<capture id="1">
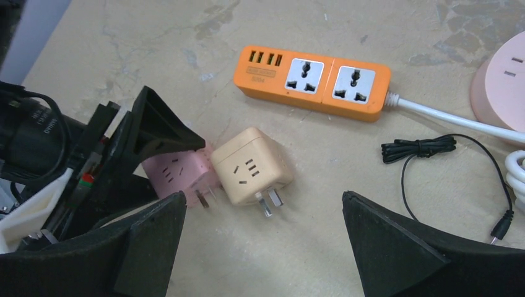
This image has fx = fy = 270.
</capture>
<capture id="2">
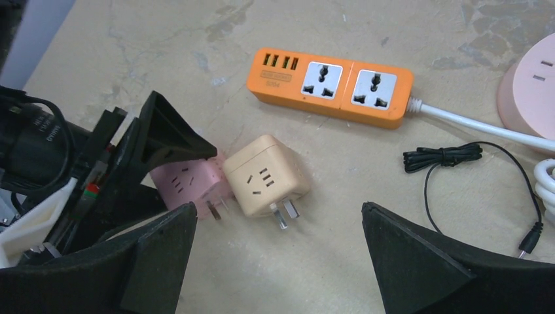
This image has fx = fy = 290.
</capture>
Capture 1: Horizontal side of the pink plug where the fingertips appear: right
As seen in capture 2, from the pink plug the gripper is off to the right.
